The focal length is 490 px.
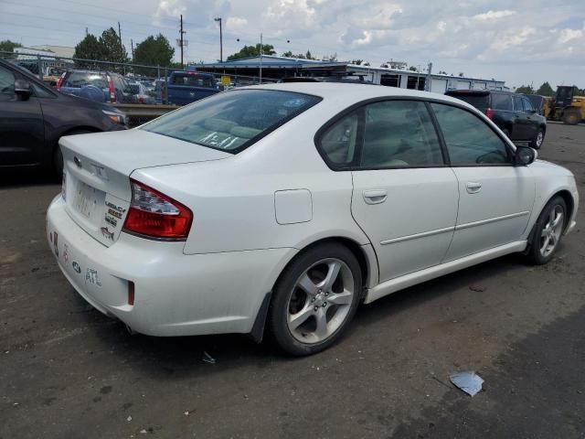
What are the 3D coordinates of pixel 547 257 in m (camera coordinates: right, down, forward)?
(2.46, 0.37, 4.75)

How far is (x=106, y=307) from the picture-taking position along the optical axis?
8.15ft

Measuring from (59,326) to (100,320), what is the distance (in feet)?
0.78

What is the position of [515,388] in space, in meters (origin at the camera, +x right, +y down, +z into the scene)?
(1.25, 0.94, 2.76)

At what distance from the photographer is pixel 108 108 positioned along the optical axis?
739 cm

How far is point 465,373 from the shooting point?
286cm

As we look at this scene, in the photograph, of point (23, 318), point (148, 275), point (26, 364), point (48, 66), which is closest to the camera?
point (148, 275)

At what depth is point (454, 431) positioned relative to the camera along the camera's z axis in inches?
93.7

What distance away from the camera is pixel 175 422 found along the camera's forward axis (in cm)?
231

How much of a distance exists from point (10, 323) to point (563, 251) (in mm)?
5159

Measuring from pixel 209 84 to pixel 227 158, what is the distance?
681 inches

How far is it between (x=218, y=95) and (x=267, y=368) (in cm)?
209

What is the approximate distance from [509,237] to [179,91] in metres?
15.0

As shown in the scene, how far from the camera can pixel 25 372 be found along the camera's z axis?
262cm

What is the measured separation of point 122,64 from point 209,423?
13.3 m

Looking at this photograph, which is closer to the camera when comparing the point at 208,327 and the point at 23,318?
the point at 208,327

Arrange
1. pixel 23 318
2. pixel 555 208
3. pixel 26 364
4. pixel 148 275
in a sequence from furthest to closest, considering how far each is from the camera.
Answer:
pixel 555 208 > pixel 23 318 > pixel 26 364 > pixel 148 275

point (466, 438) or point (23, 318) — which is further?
point (23, 318)

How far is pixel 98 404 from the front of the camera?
2.41 m

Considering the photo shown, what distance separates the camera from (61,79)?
1284 centimetres

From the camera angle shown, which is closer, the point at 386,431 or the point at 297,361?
the point at 386,431

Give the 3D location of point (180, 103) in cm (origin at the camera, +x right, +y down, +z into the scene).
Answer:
(-386, -399, 1700)

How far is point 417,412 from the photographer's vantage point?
250 centimetres
